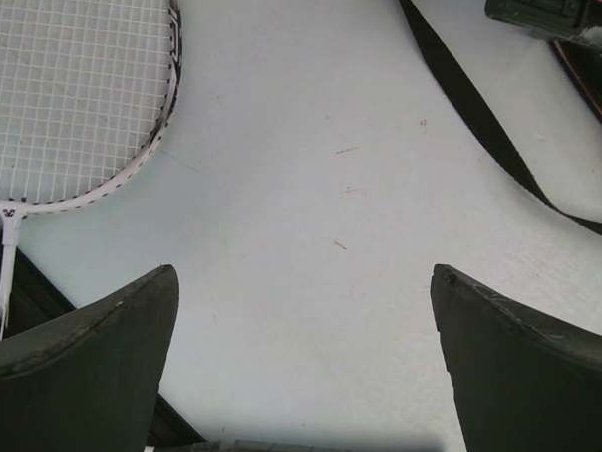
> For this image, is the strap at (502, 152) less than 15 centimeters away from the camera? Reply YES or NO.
NO.
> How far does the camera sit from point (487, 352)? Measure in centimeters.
~10.2 centimeters.
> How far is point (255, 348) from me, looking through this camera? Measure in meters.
~0.302 meters.
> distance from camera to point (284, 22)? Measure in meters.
~0.306 meters.
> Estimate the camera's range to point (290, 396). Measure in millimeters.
~300 millimeters.
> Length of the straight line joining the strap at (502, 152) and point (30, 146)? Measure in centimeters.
~33.7 centimeters.
